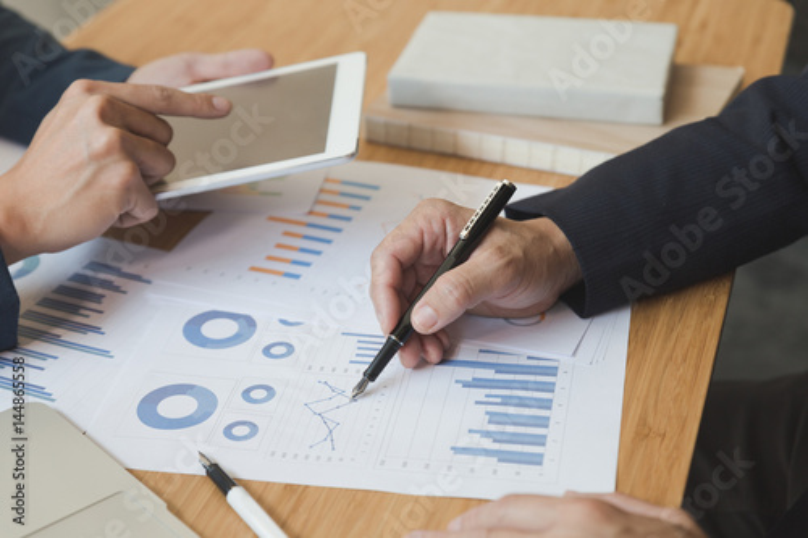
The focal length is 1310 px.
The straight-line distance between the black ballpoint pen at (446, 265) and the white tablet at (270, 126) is 16.4 centimetres.
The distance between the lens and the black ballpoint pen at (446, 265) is 71.2 centimetres.
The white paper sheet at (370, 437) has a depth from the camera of 66.2 centimetres.
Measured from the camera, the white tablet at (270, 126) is 80.5 centimetres away.
